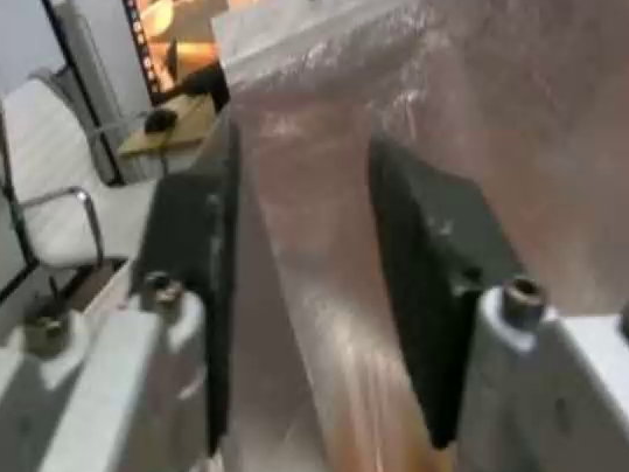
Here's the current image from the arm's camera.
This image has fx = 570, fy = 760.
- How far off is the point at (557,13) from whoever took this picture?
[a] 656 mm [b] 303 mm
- b
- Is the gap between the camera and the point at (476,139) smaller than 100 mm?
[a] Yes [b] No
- b
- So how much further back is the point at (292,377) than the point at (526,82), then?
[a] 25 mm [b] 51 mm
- b
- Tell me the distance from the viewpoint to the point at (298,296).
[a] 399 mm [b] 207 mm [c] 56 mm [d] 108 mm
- a
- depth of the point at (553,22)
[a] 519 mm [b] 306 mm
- b
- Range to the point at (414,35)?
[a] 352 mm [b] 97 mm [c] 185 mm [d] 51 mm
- a
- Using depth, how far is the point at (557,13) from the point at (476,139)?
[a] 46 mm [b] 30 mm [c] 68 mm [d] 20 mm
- c
